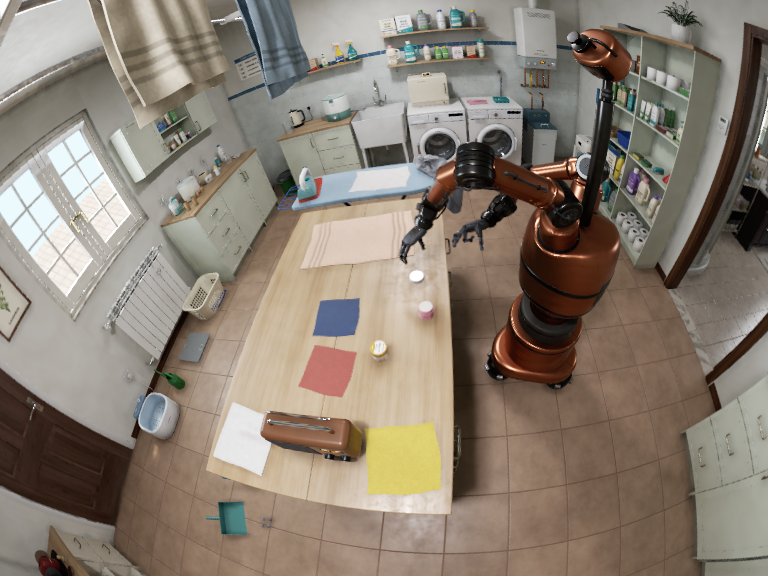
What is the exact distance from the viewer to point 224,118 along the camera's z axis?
10.052ft

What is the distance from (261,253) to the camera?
3.004m

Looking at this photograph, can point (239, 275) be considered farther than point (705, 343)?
Yes

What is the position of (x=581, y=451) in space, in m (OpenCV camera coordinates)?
(1.101, 0.912, 1.226)

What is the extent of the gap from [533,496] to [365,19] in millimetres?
4325

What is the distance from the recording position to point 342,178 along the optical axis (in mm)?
1835

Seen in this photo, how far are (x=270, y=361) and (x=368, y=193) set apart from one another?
1064 millimetres

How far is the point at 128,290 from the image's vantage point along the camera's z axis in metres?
1.820

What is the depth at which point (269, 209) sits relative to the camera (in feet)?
11.140

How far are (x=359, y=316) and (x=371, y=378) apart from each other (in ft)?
0.843

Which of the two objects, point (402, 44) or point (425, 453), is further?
point (402, 44)

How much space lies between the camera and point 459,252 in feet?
7.962

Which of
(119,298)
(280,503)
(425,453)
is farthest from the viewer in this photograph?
(119,298)

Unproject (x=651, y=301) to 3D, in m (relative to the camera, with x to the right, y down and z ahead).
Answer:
(2.114, 0.107, 1.678)

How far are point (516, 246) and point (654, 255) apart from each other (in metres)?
1.294

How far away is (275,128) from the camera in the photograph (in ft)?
11.256

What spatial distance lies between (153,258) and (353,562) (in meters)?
2.742

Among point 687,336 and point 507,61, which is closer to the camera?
point 687,336

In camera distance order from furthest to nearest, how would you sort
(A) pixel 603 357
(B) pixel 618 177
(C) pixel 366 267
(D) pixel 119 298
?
1. (B) pixel 618 177
2. (D) pixel 119 298
3. (A) pixel 603 357
4. (C) pixel 366 267

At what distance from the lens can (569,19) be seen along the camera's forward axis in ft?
6.220

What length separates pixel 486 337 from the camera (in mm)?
1861

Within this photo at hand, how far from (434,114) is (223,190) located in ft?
7.417

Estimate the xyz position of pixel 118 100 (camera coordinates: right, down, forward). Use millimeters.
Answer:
(-2381, -1681, 1510)
